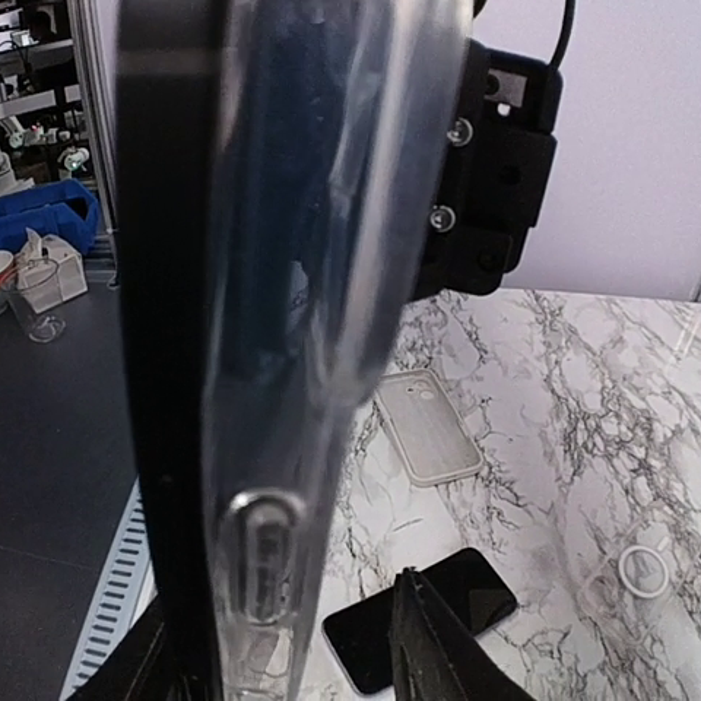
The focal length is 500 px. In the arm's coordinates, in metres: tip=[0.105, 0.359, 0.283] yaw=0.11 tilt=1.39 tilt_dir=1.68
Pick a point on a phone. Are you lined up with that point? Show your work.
Phone: at (466, 580)
Spot straight below the gripper: below the image
Gap right in the image ≈ 0.136 m
Gap up in the image ≈ 0.128 m
Image right, in the arm's axes = (cos(yaw), sin(yaw)) = (cos(0.11), sin(0.11)) = (0.994, 0.110)
Image up, in the arm's axes = (-sin(yaw), cos(yaw)) = (-0.110, 0.994)
Move = gap right × image right + gap up × image up = 0.136 × (0.994, 0.110) + 0.128 × (-0.110, 0.994) = (0.121, 0.142) m
Goal = tip + move = (0.105, 0.359) + (0.121, 0.142) = (0.226, 0.501) m
Distance to move = √(0.121² + 0.142²) = 0.187 m
Lined up (within 0.02 m)? 0.187 ≥ 0.02, so no
